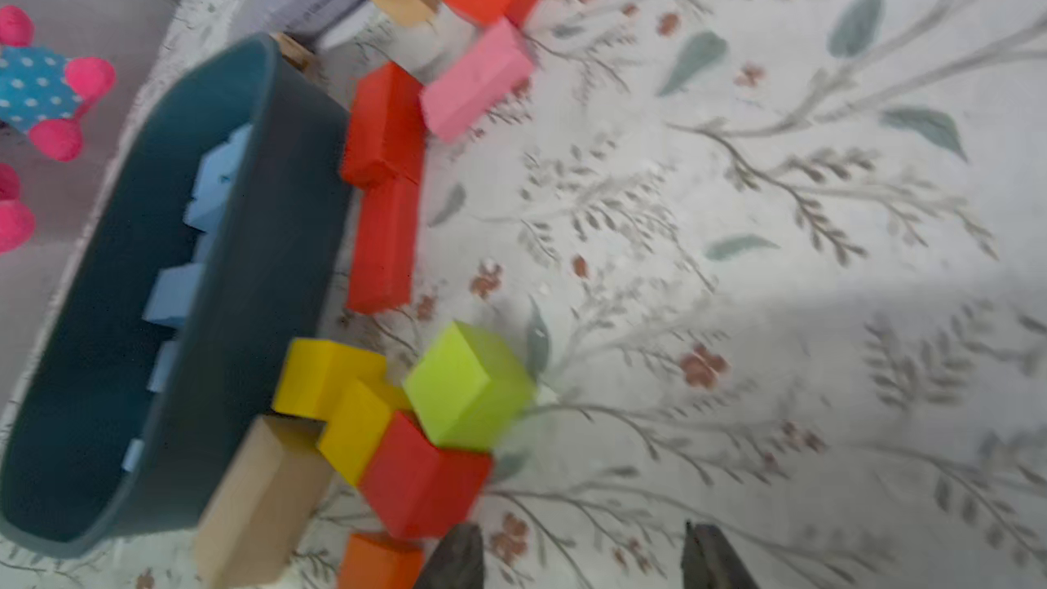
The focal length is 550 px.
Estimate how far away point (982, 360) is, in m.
0.140
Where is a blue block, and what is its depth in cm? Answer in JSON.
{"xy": [173, 291], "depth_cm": 32.1}
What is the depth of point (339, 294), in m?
0.285
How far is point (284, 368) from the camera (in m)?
0.253
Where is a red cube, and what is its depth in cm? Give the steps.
Location: (422, 482)
Opposite edges: (371, 460), (470, 509)
Span in the image = √((470 - 371)² + (509 - 460)²) = 110 px
True span ≈ 3.9 cm
Distance = focal length · true span / span in the image = 550 · 3.9 / 110 = 19.5 cm
